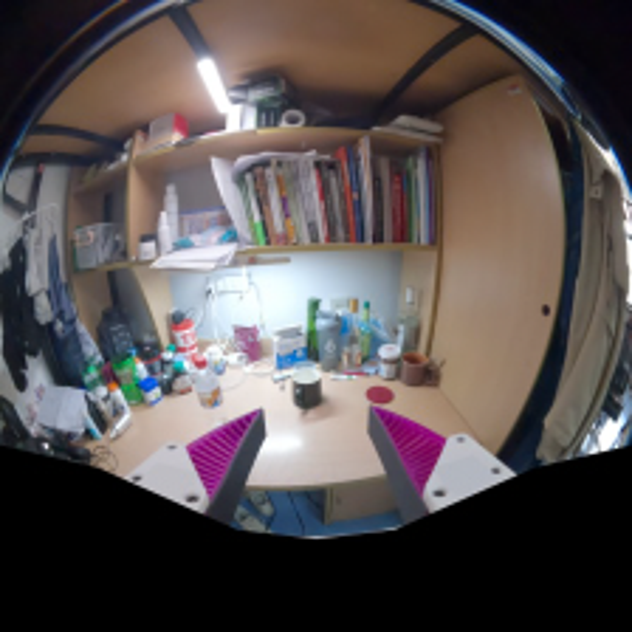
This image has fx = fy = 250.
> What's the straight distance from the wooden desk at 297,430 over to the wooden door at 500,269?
27.4 inches
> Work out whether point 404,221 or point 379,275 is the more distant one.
point 379,275
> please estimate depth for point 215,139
21.7 inches
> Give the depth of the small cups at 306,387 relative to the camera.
27.6 inches
